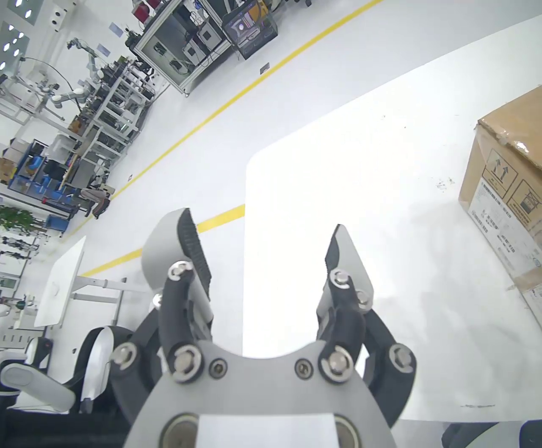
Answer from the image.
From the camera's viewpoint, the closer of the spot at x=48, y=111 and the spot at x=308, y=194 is the spot at x=308, y=194.
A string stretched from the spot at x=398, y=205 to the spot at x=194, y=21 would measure 12 ft.
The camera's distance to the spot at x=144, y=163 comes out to 10 ft.
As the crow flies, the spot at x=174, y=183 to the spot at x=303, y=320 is 7 ft.
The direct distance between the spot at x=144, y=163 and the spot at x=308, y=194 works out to 11 ft.
